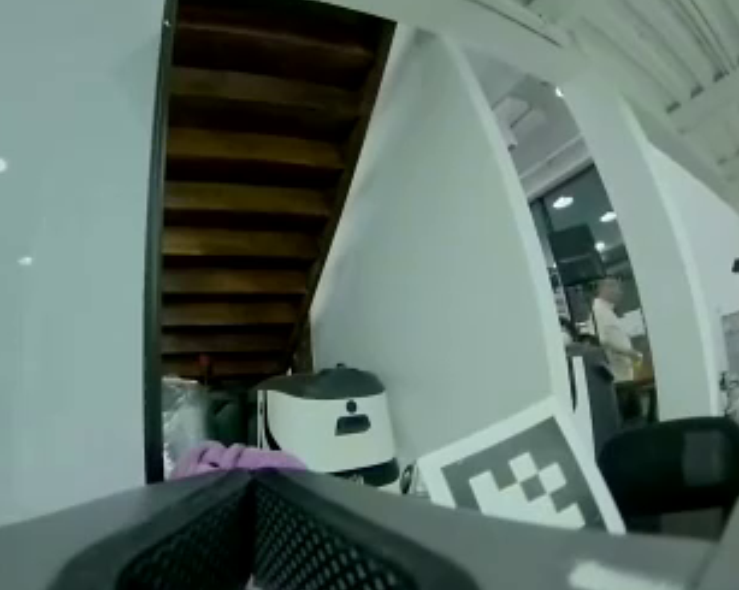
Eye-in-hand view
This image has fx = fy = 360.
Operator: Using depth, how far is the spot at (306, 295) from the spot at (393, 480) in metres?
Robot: Around 1.2 metres.
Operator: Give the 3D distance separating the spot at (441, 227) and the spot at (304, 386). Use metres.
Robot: That's roughly 0.8 metres.
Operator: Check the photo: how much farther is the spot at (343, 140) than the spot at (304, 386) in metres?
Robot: That's about 0.3 metres.
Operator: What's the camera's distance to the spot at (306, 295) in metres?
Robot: That's 2.3 metres.
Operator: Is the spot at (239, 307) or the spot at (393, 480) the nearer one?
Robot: It looks like the spot at (393, 480) is nearer.
